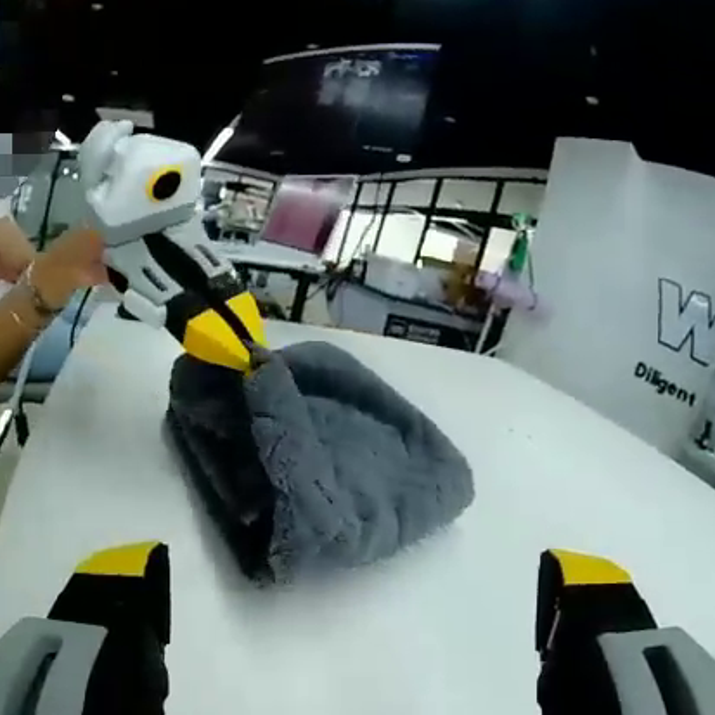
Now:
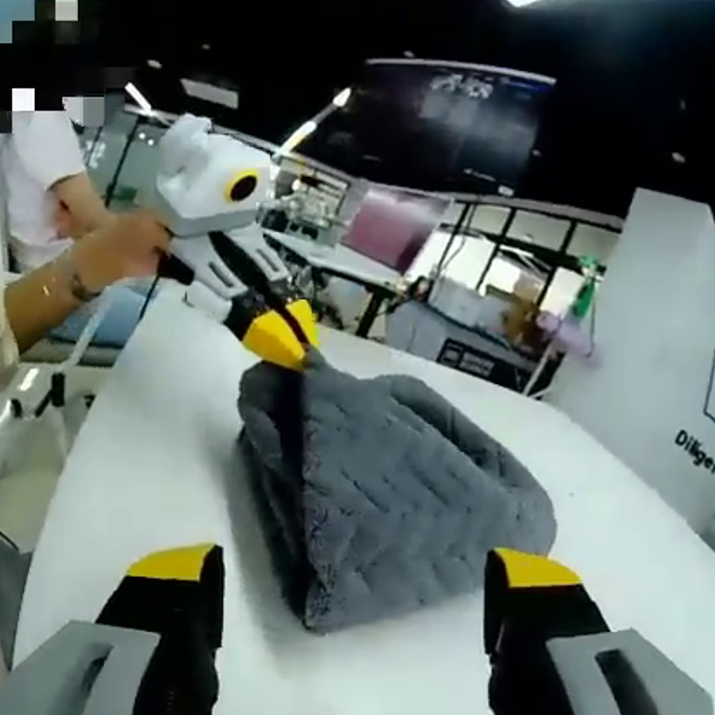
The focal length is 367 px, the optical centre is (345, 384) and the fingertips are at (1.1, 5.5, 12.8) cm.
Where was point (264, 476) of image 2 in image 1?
[212, 465]
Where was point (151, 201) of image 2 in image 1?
[83, 219]
